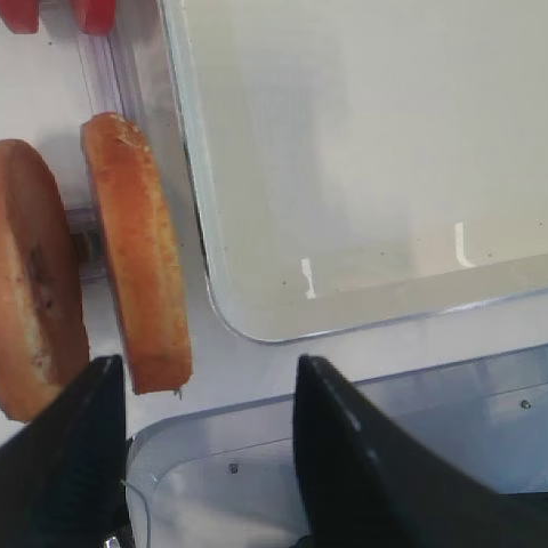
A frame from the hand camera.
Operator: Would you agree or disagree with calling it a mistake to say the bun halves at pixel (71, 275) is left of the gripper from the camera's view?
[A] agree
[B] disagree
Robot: B
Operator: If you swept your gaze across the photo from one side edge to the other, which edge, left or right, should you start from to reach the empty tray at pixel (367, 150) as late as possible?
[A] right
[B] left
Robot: B
